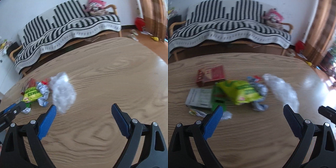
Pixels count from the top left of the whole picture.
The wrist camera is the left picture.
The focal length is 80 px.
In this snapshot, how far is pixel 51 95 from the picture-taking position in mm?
255

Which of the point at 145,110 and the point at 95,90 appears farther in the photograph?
the point at 95,90

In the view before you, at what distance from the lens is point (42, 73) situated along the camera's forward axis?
13.94 inches

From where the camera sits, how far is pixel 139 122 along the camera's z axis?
6.2 cm

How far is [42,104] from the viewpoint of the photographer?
8.72 inches

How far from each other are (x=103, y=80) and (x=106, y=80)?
12mm

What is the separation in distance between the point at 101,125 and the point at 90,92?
0.308 feet

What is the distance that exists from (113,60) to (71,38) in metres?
0.731

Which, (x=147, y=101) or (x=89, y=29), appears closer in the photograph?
(x=147, y=101)

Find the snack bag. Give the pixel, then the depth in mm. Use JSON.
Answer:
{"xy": [32, 95], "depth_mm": 220}

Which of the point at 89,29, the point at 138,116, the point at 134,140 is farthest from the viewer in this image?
the point at 89,29

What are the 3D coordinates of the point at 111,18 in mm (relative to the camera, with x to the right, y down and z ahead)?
(320, -774, 662)

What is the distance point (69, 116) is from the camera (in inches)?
7.61

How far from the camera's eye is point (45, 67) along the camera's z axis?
38.4 cm

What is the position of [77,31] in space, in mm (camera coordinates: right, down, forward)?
(-67, -583, 739)

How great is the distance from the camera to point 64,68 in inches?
12.41

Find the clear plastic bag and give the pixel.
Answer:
[63, 93]

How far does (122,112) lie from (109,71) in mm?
171

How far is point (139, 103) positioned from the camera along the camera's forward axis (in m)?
0.153
